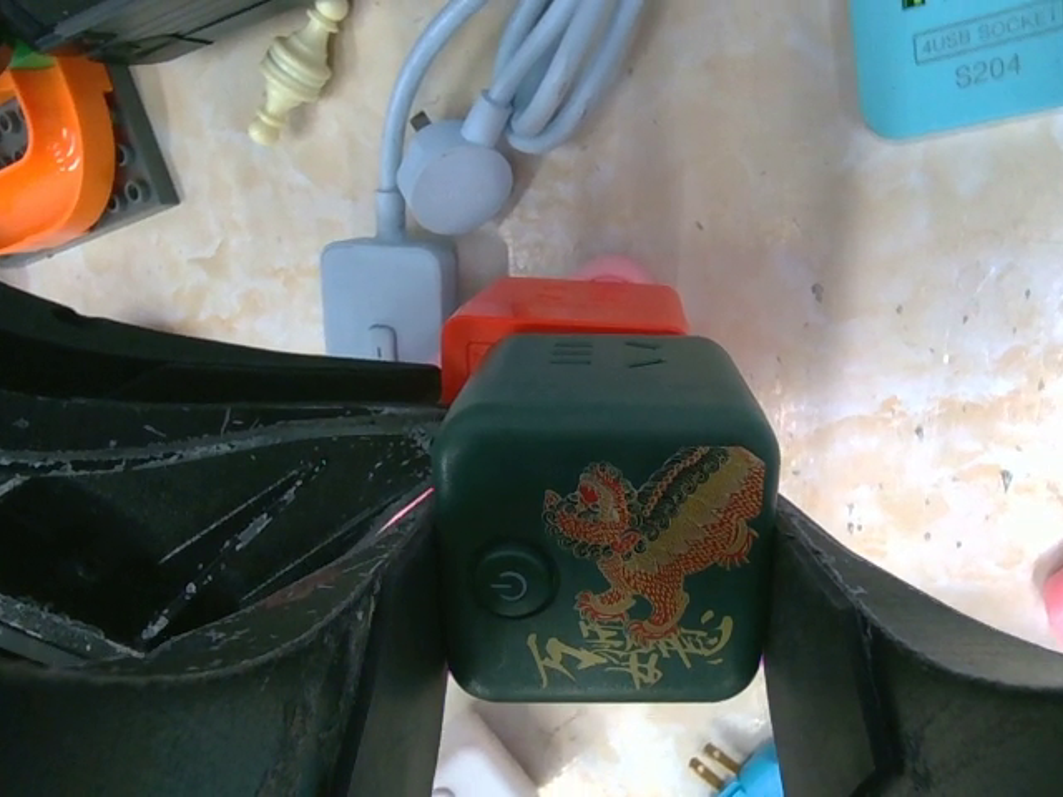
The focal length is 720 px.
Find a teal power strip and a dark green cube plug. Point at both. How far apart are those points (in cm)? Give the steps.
Teal power strip: at (965, 62), depth ≈ 17.3 cm
Dark green cube plug: at (603, 455), depth ≈ 11.2 cm
Difference in the image plane ≈ 12.5 cm
Depth difference = 17.3 - 11.2 = 6.1 cm
Total distance = √(difference in the image plane² + depth difference²) = √(12.5² + 6.1²) = 13.9 cm
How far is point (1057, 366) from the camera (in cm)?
21.4
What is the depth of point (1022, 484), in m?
0.227
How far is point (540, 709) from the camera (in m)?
0.330
